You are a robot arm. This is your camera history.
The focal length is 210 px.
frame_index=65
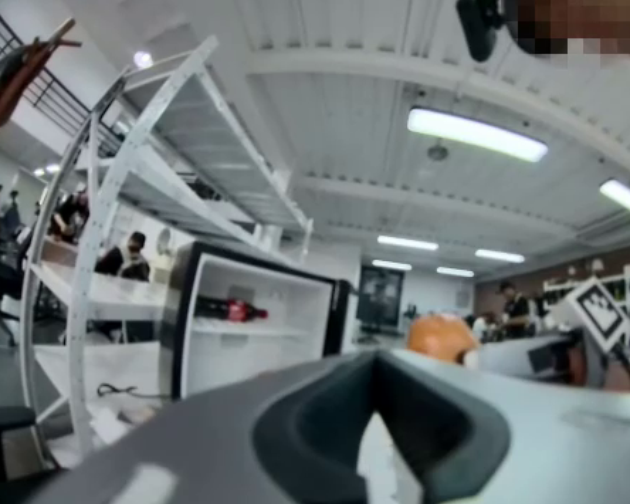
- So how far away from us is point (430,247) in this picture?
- 4.02 m.
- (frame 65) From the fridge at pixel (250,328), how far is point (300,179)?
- 2.84 m.
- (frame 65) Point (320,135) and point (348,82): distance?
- 0.79 m.
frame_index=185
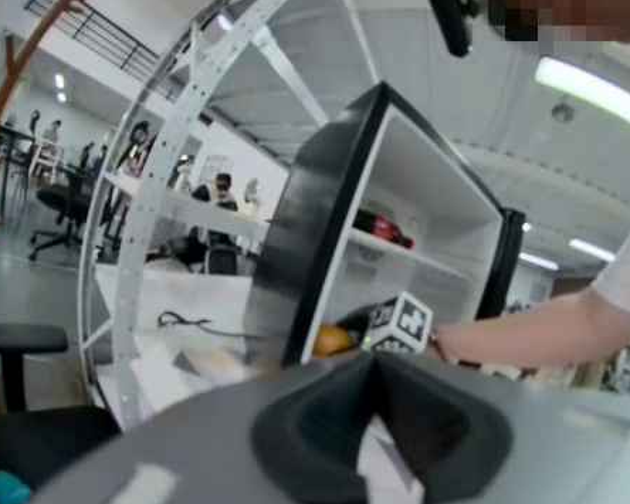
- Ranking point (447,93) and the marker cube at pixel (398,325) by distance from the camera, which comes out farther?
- Point (447,93).
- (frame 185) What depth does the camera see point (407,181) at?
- 0.38 m.
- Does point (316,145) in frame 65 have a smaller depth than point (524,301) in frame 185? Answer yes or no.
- Yes.
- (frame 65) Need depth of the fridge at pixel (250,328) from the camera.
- 0.55 m.
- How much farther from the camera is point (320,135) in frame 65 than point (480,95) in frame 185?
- 0.92 m.
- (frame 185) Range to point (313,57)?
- 0.82 m.
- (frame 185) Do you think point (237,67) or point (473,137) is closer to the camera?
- Point (237,67).
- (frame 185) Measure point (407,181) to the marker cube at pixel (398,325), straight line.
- 0.28 m.
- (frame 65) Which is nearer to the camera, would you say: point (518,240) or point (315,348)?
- Point (315,348).
